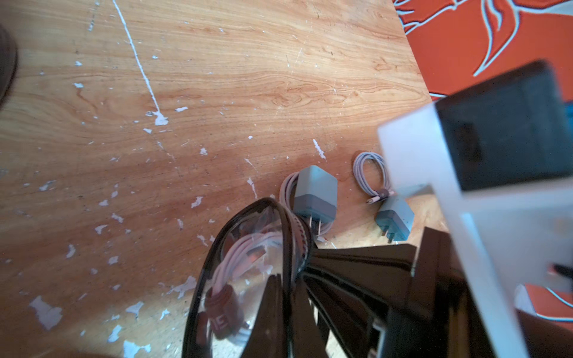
farther from viewpoint the loose coil at (369, 173) vs the spot at pixel (326, 175)	loose coil at (369, 173)
farther target (the spot at pixel (486, 112), the spot at pixel (309, 49))	spot at pixel (309, 49)
further back: the spot at pixel (133, 287) or the spot at pixel (509, 30)	spot at pixel (509, 30)
the spot at pixel (351, 61) z distance from camera (m)	0.34
the loose coil at (369, 173)–the spot at pixel (486, 112) distance (m)	0.25
the spot at pixel (133, 287) / the spot at pixel (309, 49) distance (m)	0.33
